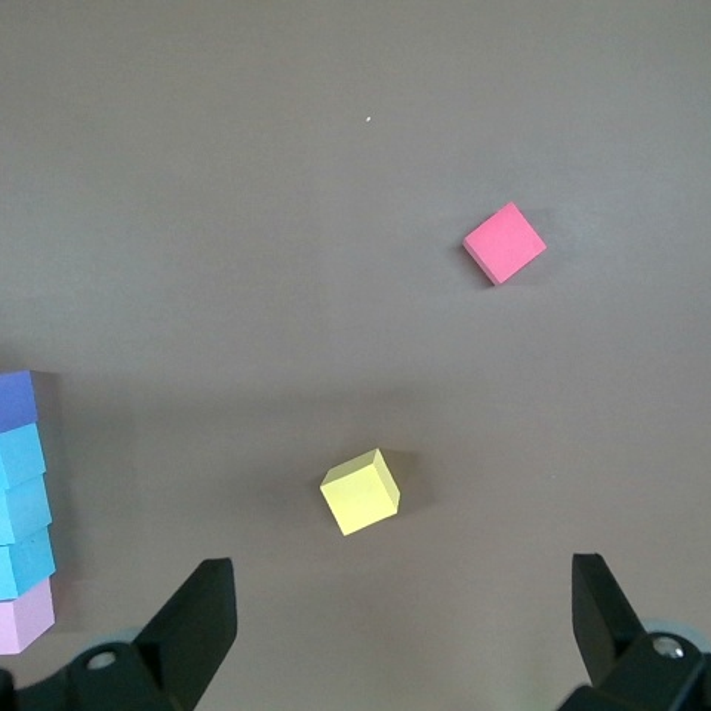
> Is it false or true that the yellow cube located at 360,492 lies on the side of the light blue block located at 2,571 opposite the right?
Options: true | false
false
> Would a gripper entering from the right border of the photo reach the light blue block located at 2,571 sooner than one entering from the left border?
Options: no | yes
no
